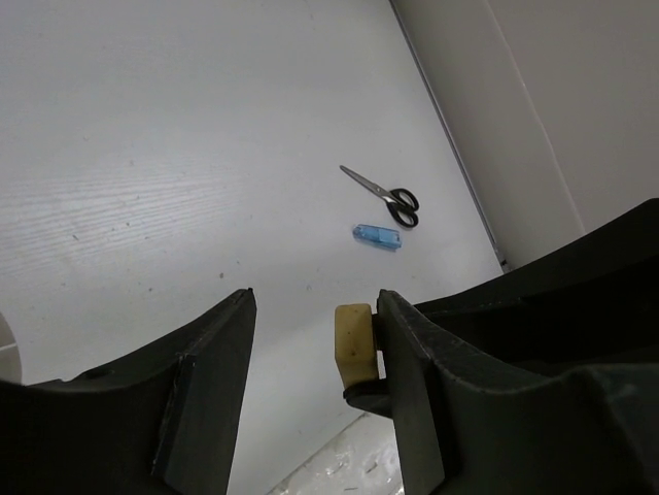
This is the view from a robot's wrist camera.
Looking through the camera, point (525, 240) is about 32.2 in away.
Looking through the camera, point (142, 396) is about 2.4 in away.
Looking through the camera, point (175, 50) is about 17.3 in away.
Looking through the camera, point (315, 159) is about 21.1 in away.
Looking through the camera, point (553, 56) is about 27.5 in away.
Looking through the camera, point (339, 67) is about 24.7 in away.
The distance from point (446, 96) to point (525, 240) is 13.5 in.
